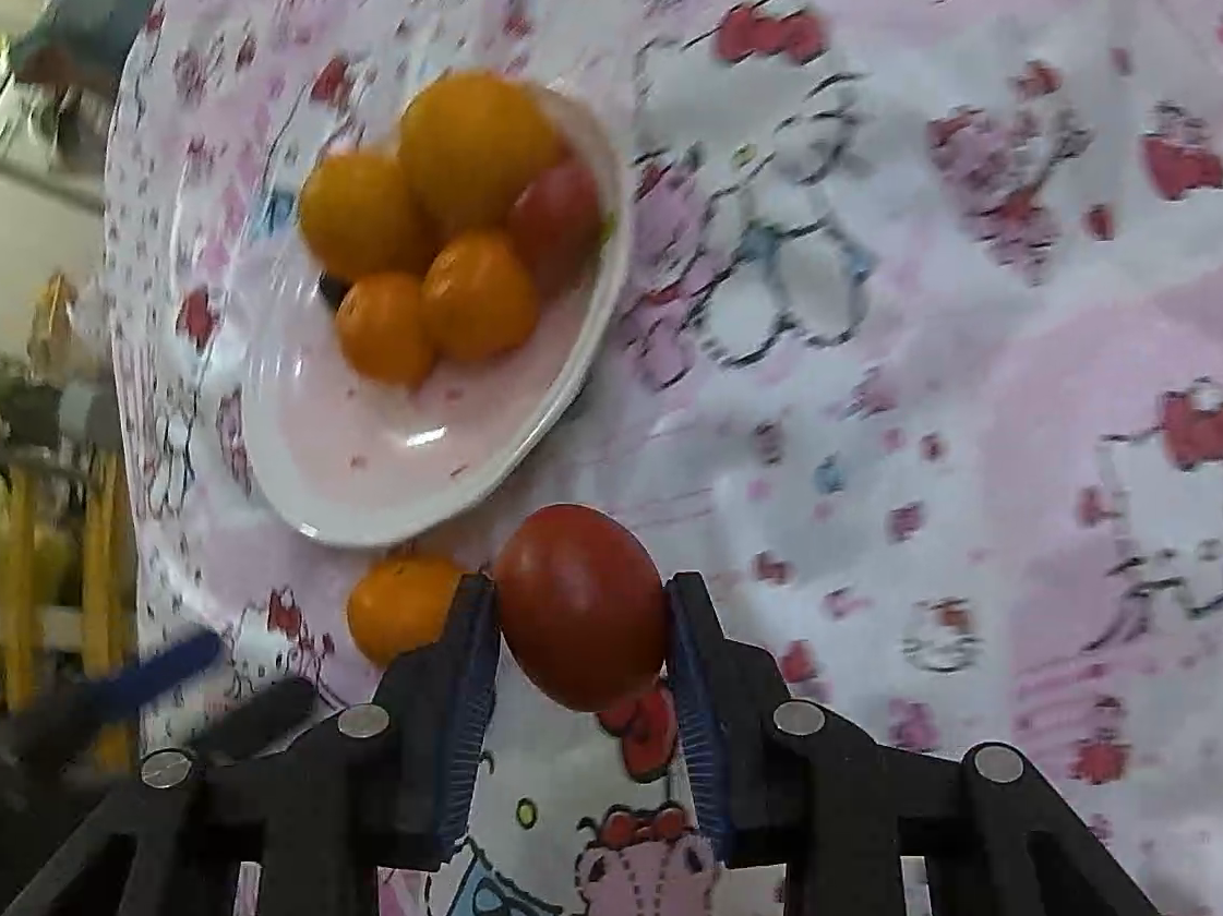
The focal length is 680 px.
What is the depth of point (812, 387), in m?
0.162
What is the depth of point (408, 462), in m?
0.245
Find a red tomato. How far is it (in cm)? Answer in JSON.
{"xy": [580, 592], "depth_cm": 10.9}
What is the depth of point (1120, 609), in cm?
10.6
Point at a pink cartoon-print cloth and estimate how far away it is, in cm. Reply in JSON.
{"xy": [1034, 60], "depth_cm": 14.1}
